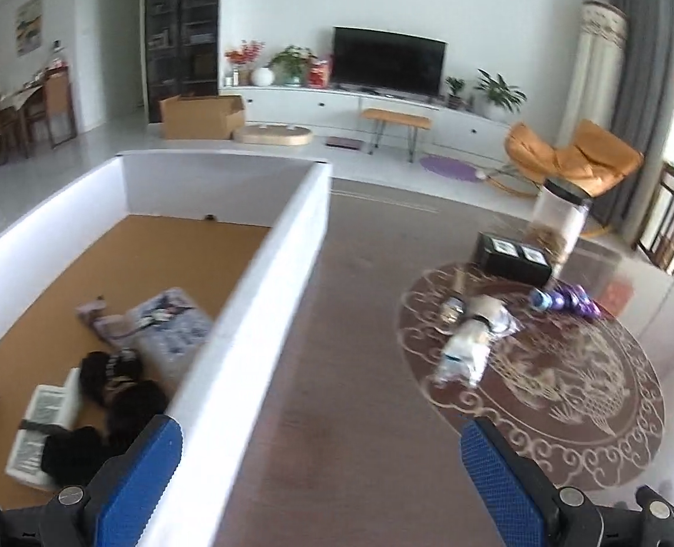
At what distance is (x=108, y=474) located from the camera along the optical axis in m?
0.066

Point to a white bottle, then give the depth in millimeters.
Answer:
(33,455), 160 millimeters

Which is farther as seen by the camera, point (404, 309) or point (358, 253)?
point (358, 253)

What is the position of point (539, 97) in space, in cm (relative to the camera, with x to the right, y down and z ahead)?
(165.9, -149.9, 240.9)

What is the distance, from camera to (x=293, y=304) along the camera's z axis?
34.3cm

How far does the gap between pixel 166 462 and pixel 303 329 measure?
0.244 metres

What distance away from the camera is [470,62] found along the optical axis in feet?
7.931

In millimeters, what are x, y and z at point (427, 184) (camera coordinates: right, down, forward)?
(570, -566, 2194)

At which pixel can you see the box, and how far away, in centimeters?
[263, 288], 21.7 centimeters

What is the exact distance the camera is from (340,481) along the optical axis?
214 mm

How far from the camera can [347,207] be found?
21.89 inches

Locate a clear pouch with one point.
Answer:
(172, 324)

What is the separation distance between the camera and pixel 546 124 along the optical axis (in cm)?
249.5

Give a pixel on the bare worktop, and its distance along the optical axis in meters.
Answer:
(363,382), 0.287 meters

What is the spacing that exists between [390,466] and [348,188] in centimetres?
48.6

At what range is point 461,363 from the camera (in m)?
0.274

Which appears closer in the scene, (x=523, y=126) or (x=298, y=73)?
(x=523, y=126)

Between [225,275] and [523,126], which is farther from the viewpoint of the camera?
[523,126]

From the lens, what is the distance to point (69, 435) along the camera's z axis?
0.166m

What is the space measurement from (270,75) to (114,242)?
2819mm

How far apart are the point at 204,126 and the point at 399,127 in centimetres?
151.7
